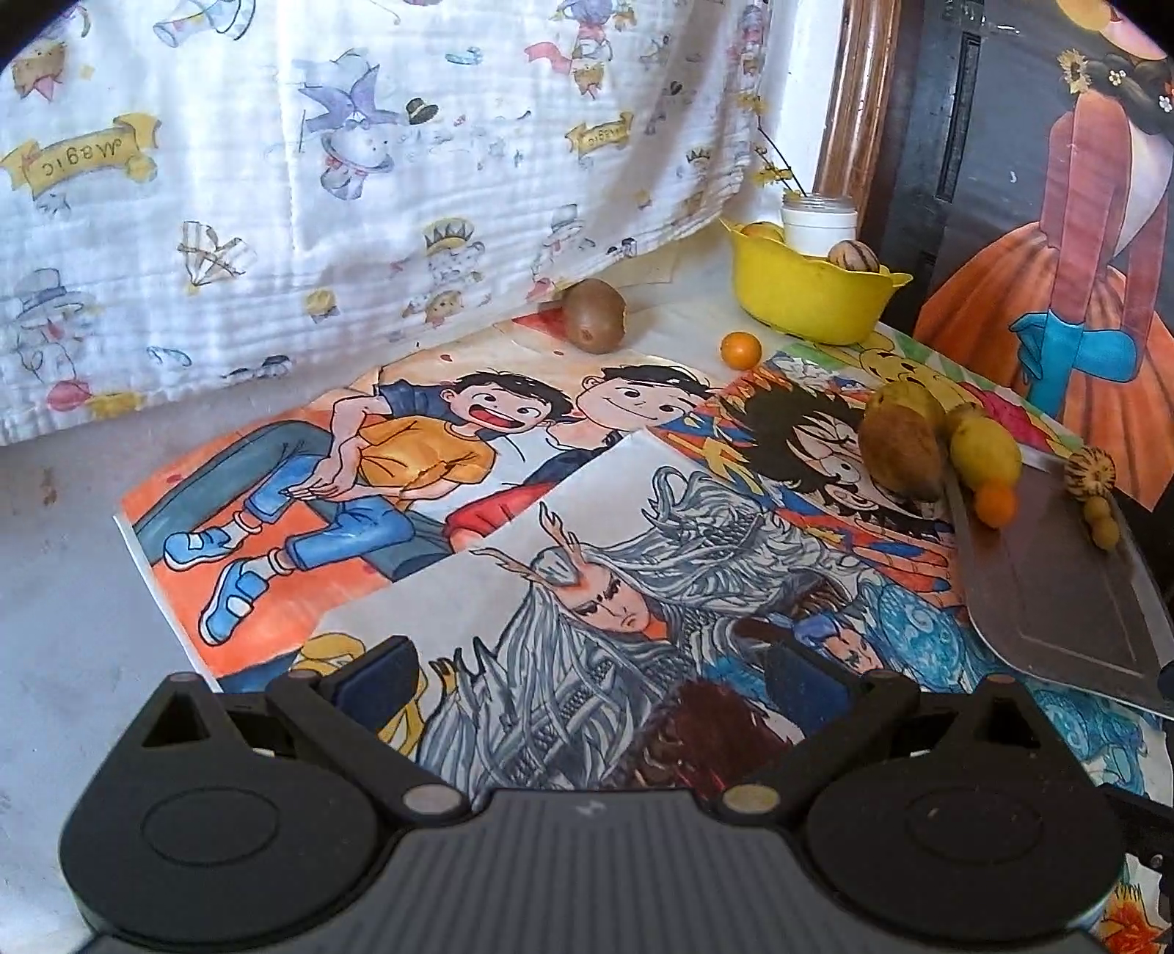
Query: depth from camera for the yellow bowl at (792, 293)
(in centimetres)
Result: Depth: 48.1 centimetres.
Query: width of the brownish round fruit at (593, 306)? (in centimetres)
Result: Around 4.7 centimetres across.
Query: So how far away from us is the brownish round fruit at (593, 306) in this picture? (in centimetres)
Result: Approximately 39.2 centimetres.
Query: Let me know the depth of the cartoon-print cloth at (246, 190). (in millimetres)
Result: The depth is 166 millimetres.
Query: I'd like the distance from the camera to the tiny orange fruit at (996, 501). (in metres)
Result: About 0.287 metres.
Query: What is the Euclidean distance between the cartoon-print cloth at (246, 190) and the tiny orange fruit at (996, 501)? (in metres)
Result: I'd say 0.450 metres.
